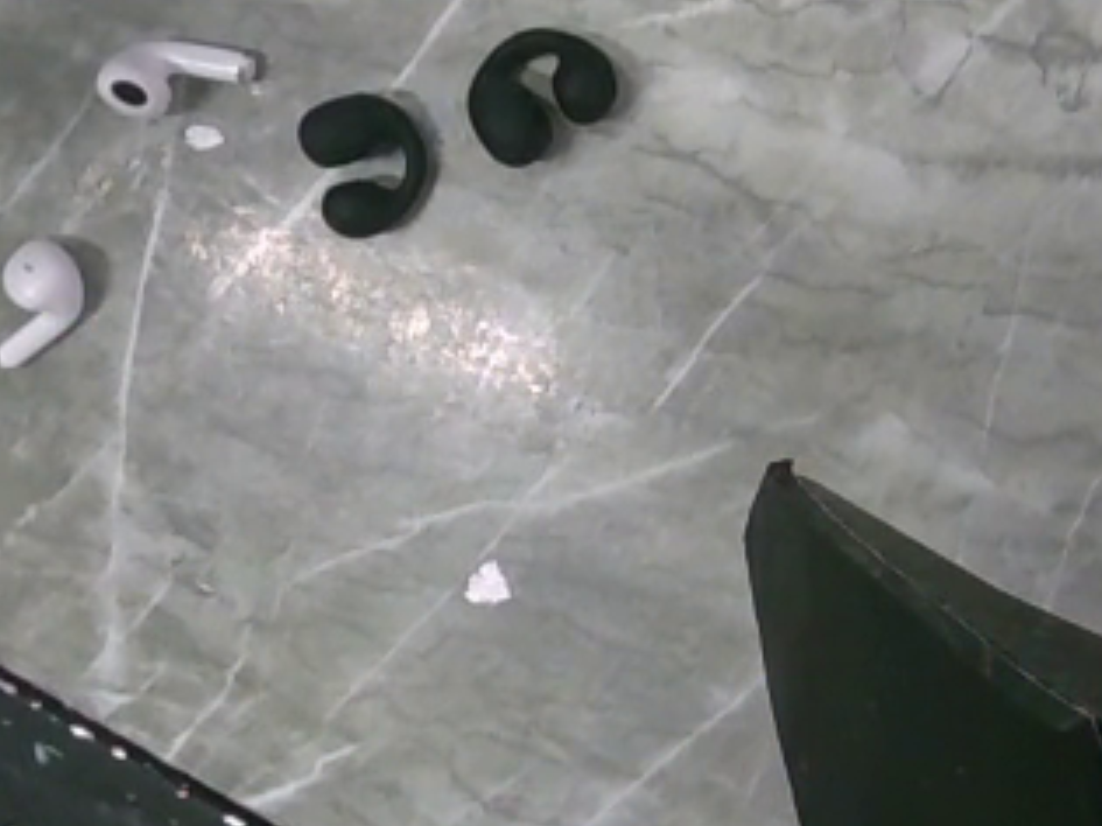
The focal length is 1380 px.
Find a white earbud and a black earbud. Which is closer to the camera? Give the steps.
White earbud: at (40, 271), depth ≈ 28.8 cm
Black earbud: at (512, 127), depth ≈ 24.6 cm
Comparison: 24.6 < 28.8
Closer to the camera: black earbud
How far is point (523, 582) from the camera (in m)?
0.268
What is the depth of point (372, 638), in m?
0.282
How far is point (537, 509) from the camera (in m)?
0.265
